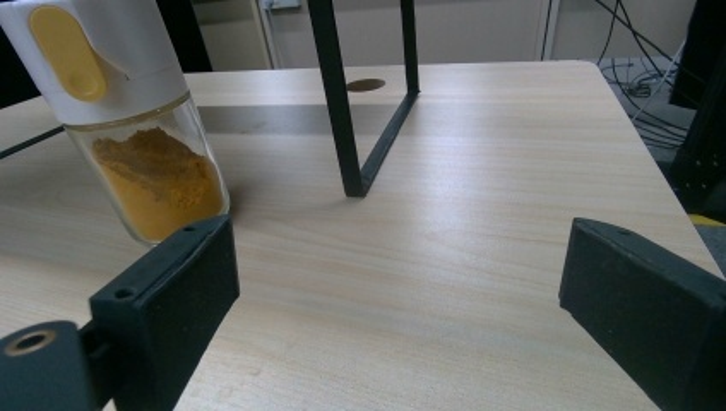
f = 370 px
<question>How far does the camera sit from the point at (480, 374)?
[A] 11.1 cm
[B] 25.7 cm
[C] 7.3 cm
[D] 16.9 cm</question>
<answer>[D] 16.9 cm</answer>
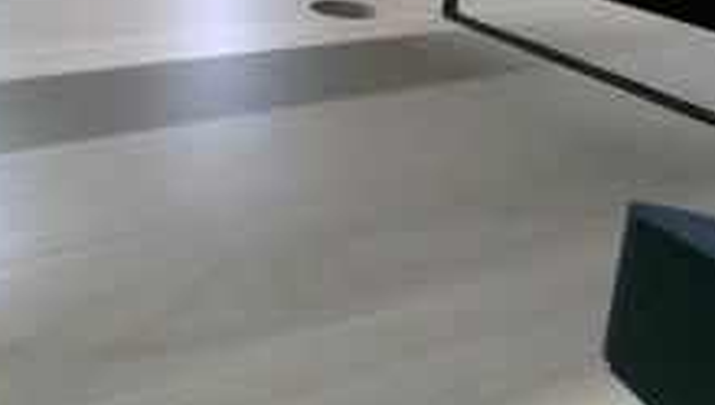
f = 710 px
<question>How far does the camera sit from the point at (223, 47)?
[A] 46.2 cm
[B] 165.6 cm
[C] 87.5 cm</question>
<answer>[A] 46.2 cm</answer>
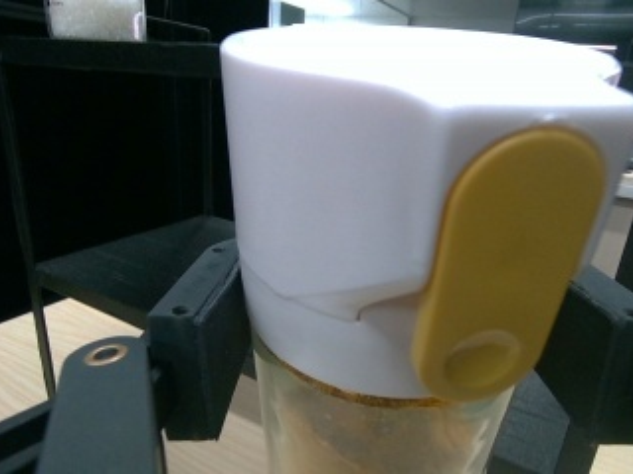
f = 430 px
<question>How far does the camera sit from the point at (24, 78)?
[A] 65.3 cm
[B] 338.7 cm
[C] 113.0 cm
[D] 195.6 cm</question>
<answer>[C] 113.0 cm</answer>
